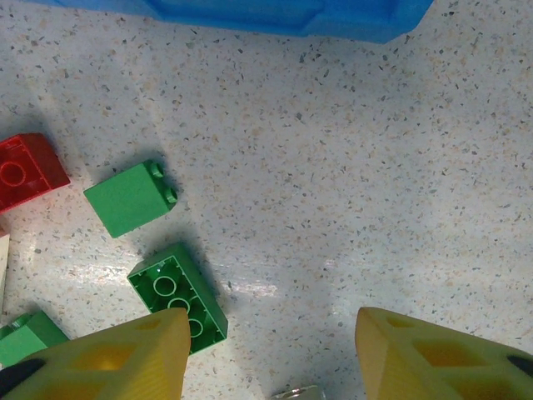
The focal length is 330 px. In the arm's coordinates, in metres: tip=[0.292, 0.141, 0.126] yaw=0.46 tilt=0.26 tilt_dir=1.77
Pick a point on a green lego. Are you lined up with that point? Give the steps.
Green lego: at (134, 197)
Going straight down, the gripper lands at: (258, 220)
Offset right in the image ≈ -0.070 m
Offset up in the image ≈ 0.019 m
Image right, in the arm's axes = (cos(yaw), sin(yaw)) = (cos(0.46), sin(0.46)) = (0.896, 0.444)
Image up, in the arm's axes = (-sin(yaw), cos(yaw)) = (-0.444, 0.896)
Move = offset right × image right + offset up × image up = -0.070 × (0.896, 0.444) + 0.019 × (-0.444, 0.896) = (-0.071, -0.014) m
Goal = tip + move = (0.292, 0.141) + (-0.071, -0.014) = (0.221, 0.127) m
Distance to move = √((-0.071)² + (-0.014)²) = 0.072 m
Lined up (within 0.02 m)? 0.072 ≥ 0.02, so no
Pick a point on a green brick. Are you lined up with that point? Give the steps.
Green brick: at (32, 332)
Going straight down, the gripper lands at: (258, 220)
Offset right in the image ≈ -0.142 m
Offset up in the image ≈ -0.065 m
Image right, in the arm's axes = (cos(yaw), sin(yaw)) = (cos(0.46), sin(0.46)) = (0.896, 0.444)
Image up, in the arm's axes = (-sin(yaw), cos(yaw)) = (-0.444, 0.896)
Move = offset right × image right + offset up × image up = -0.142 × (0.896, 0.444) + (-0.065) × (-0.444, 0.896) = (-0.098, -0.121) m
Goal = tip + move = (0.292, 0.141) + (-0.098, -0.121) = (0.194, 0.020) m
Distance to move = √((-0.098)² + (-0.121)²) = 0.156 m
Lined up (within 0.02 m)? 0.156 ≥ 0.02, so no
